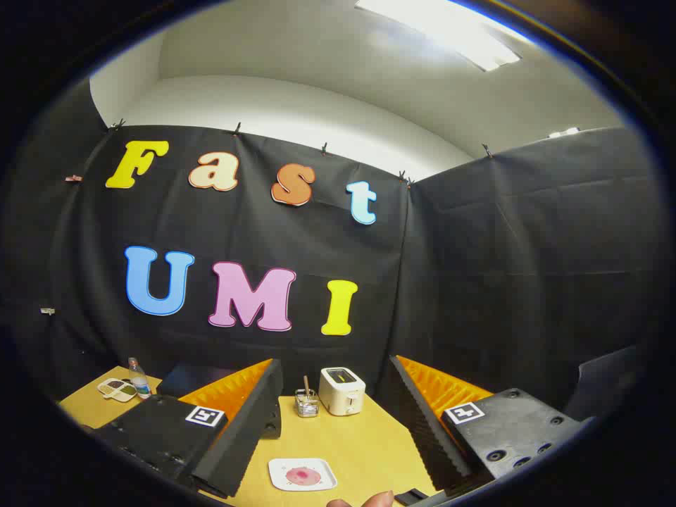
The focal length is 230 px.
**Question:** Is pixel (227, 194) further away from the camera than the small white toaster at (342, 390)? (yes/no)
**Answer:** yes

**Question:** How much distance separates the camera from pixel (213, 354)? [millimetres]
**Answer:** I'd estimate 752 millimetres.

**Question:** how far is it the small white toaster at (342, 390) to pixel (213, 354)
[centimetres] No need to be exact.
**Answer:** Straight line: 55 centimetres.

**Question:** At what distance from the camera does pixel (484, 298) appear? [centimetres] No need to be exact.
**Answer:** It's 86 centimetres away.

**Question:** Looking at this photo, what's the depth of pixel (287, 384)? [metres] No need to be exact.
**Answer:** The depth is 0.86 metres.

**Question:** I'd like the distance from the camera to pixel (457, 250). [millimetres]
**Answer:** 1053 millimetres, roughly.

